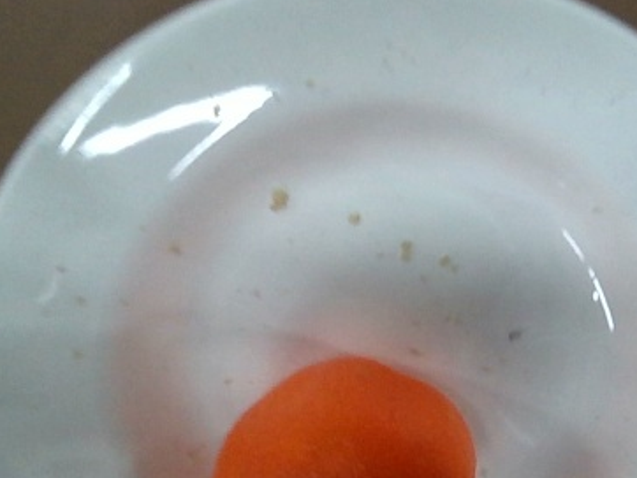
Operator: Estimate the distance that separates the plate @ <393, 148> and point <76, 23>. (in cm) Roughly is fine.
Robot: 9 cm.
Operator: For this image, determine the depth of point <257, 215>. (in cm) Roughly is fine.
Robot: 18 cm.
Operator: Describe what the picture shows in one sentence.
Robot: A shiny white plate scattered with small crumbs sits on a brown surface, with a rounded bright orange object at the bottom of the view.
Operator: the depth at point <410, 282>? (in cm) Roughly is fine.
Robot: 19 cm.
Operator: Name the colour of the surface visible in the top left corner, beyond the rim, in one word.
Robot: Brown
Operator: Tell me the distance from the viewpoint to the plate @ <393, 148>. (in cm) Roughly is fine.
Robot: 18 cm.
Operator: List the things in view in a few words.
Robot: Plate, crumbs, rounded orange object, brown surface
